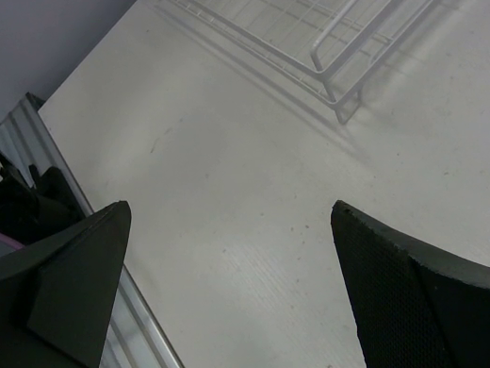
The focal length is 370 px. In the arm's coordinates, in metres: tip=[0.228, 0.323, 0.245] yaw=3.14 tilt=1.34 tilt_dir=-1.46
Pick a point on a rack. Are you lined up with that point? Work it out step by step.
Rack: at (319, 1)
Spot straight below the gripper: (340, 275)
Offset right in the picture ≈ 0.017 m, ignoring height (the point only appears left of the landing spot because of the viewpoint)
Offset up in the picture ≈ 0.324 m
Picture right, in the arm's axes = (cos(yaw), sin(yaw)) = (cos(3.14), sin(3.14)) = (-1.000, 0.002)
Picture up, in the arm's axes = (-sin(yaw), cos(yaw)) = (-0.002, -1.000)
Move = offset right · picture right + offset up · picture up = 0.017 · (-1.000, 0.002) + 0.324 · (-0.002, -1.000) = (-0.018, -0.324) m
Target = tip + move = (0.228, 0.323) + (-0.018, -0.324) = (0.210, -0.001) m
Length of the move = √((-0.018)² + (-0.324)²) = 0.324 m
Lined up (within 0.02 m)? 0.324 ≥ 0.02, so no
